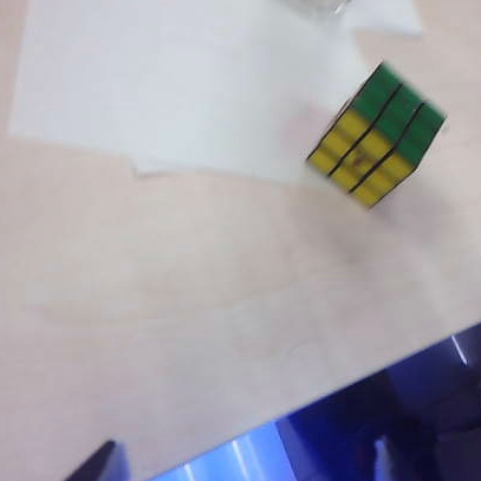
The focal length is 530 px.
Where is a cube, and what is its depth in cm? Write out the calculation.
Position in the image: (379, 136)
Endpoints: (338, 184), (417, 93)
Span in the image = √((417 − 338)² + (184 − 93)²) = 121 px
True span ≈ 7.9 cm
Distance from the camera = focal length × true span / span in the image = 530 × 7.9 / 121 = 34.6 cm
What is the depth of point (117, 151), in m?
0.308
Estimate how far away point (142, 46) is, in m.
0.344
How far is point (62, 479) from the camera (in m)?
0.234
